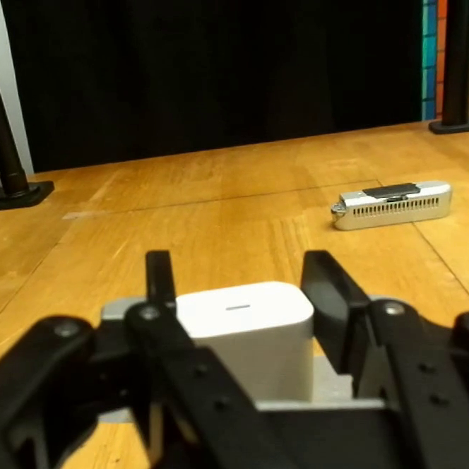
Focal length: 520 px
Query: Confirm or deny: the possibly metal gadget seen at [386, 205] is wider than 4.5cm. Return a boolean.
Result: False
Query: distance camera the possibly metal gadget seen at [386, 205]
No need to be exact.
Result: 41cm
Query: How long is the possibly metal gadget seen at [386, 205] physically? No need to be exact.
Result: 9cm
